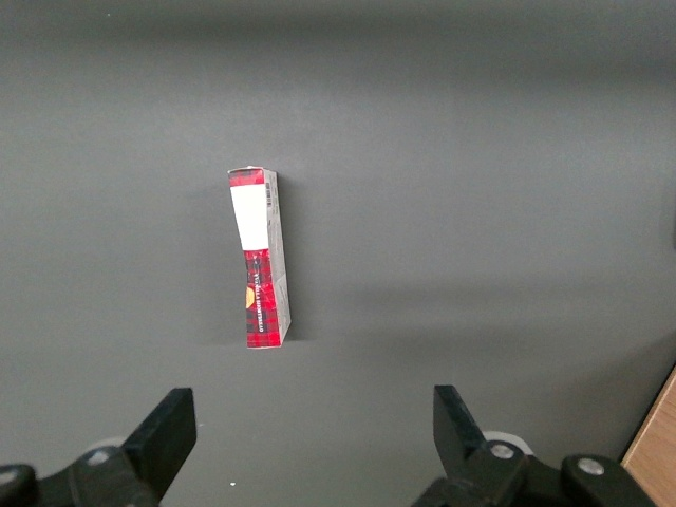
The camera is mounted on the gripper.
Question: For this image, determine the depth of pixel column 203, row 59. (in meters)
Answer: Depth: 0.488 meters.

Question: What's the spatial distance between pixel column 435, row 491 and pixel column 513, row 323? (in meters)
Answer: It's about 0.521 meters.

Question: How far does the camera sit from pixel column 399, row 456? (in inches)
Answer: The depth is 23.6 inches.

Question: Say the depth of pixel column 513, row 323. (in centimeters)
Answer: 55.4 centimeters.

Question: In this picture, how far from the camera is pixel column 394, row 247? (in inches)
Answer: Approximately 21.0 inches.

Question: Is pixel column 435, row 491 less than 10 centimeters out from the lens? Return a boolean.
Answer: true

